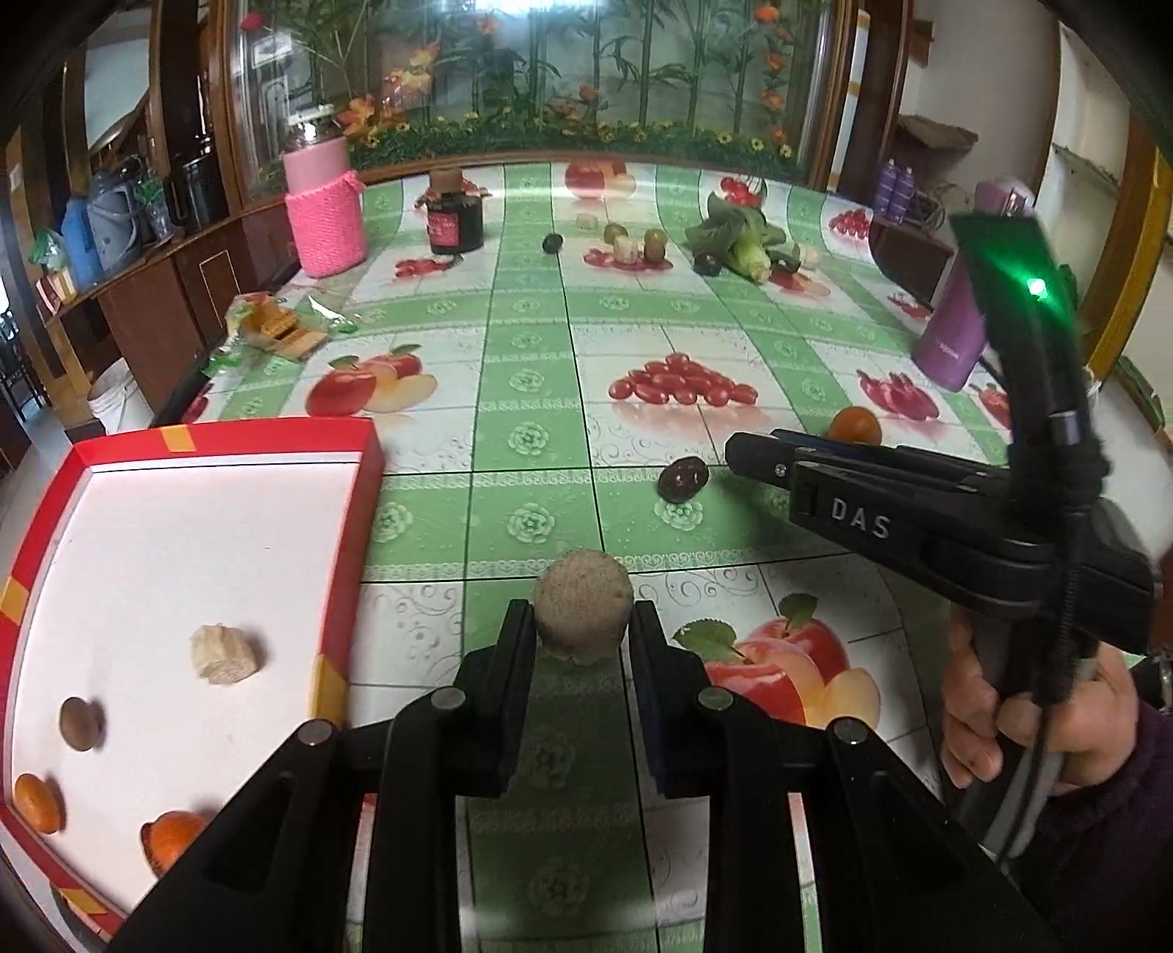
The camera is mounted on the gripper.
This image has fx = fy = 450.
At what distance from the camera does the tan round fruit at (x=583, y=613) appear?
4.3 in
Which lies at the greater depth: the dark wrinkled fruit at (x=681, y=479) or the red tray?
the dark wrinkled fruit
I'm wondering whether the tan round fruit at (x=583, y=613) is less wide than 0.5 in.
no
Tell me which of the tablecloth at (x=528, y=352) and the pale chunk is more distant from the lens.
the tablecloth
